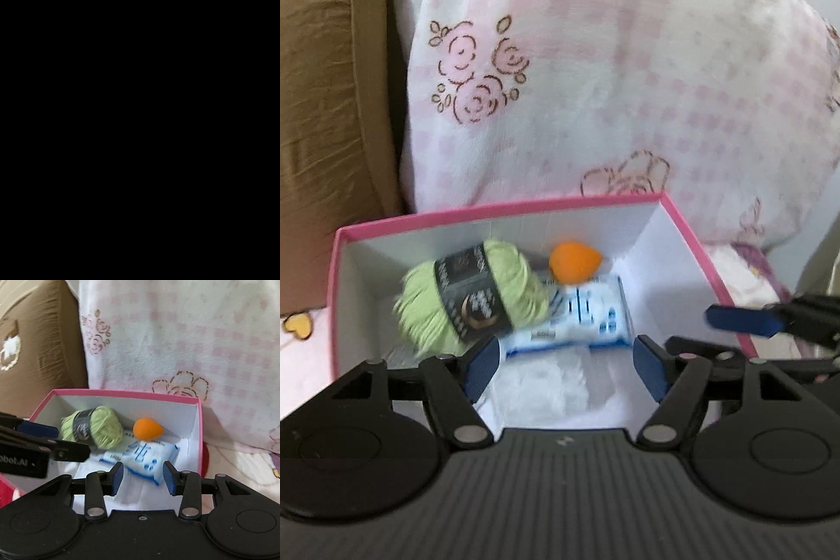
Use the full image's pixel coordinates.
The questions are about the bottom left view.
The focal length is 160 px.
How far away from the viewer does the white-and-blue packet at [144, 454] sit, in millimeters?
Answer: About 274 mm from the camera.
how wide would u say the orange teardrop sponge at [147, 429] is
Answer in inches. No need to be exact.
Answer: roughly 2 in
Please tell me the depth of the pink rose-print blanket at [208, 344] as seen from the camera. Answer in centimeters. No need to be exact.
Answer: Somewhere near 18 cm.
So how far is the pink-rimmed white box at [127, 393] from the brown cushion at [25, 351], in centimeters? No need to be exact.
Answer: Around 25 cm.
